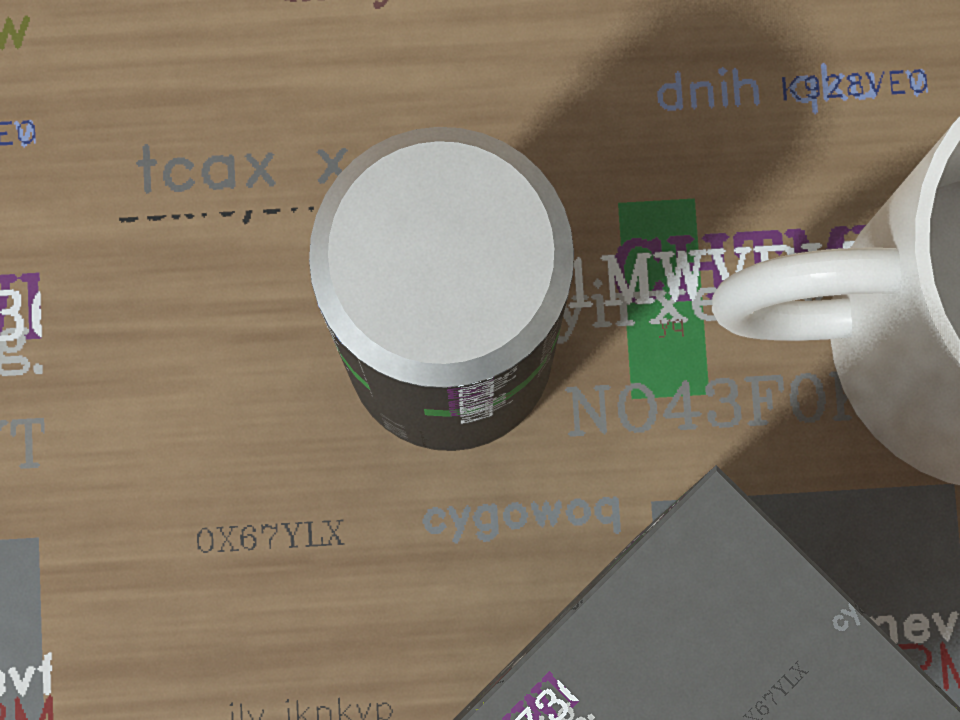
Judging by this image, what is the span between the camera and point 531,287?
43.7 centimetres

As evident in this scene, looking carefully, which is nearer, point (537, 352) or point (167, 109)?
point (537, 352)

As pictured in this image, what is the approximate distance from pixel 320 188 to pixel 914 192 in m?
0.172

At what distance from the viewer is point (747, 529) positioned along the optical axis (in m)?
0.366

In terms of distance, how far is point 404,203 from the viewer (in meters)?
0.439

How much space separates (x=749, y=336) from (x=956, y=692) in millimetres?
108

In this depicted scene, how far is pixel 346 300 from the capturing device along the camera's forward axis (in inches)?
17.19

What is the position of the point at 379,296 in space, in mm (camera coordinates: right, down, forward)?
(-20, -13, 437)

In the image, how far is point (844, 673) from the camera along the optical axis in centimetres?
36.3

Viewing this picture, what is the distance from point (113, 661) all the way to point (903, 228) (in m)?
0.228

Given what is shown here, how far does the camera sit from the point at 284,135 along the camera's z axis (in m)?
0.579

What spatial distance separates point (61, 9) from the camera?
1.915ft

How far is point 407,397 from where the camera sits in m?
0.463

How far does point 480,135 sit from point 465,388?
0.168ft

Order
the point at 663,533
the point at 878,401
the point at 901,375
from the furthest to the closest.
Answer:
the point at 878,401 → the point at 901,375 → the point at 663,533

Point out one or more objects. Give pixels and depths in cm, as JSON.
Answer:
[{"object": "can", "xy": [443, 283], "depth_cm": 43.7}]

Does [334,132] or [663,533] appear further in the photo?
[334,132]

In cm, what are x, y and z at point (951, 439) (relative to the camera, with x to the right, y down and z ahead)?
(10.9, 1.8, 51.2)
